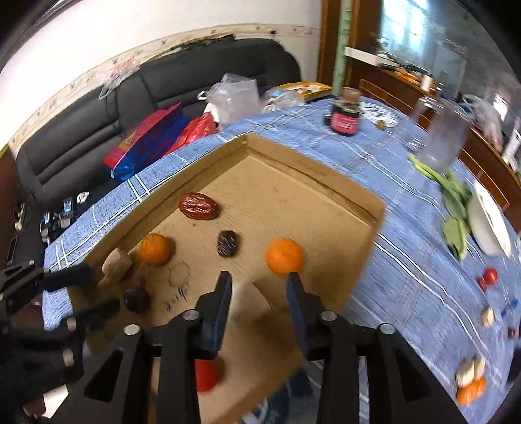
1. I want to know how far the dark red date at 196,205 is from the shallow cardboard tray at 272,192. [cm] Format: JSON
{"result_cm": 9.1}
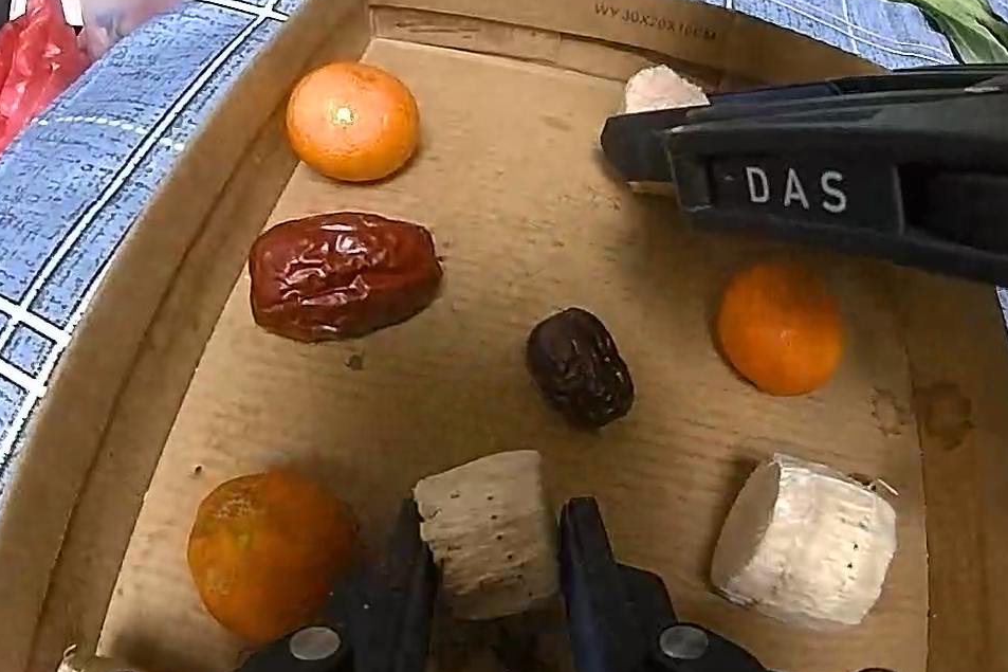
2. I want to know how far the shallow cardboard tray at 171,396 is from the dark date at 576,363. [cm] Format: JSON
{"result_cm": 9.2}
